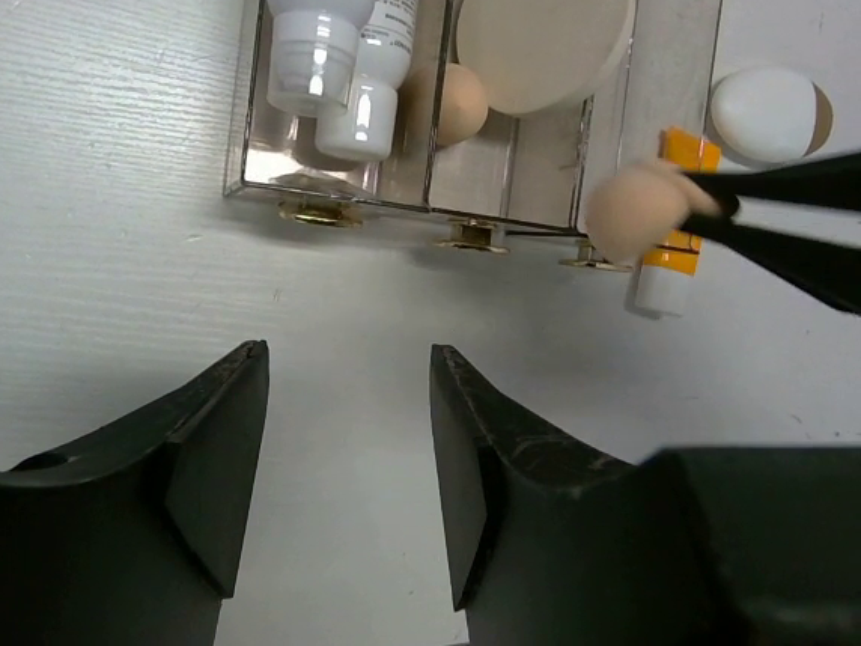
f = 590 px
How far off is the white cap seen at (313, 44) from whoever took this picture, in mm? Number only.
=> 220
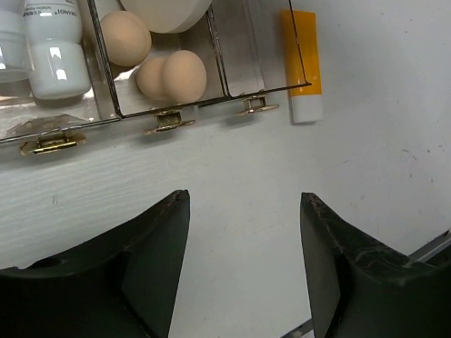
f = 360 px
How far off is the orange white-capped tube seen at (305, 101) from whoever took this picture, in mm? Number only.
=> 364
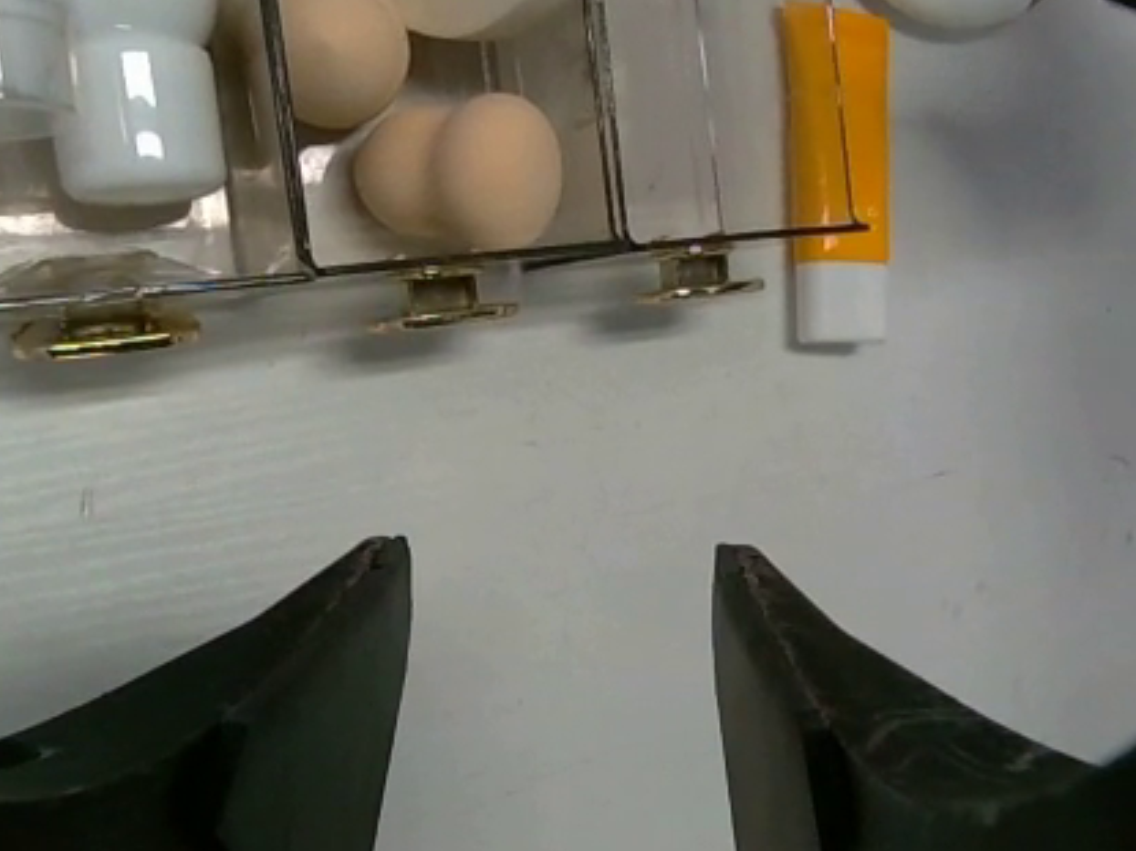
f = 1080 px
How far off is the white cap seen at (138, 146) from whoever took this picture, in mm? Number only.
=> 228
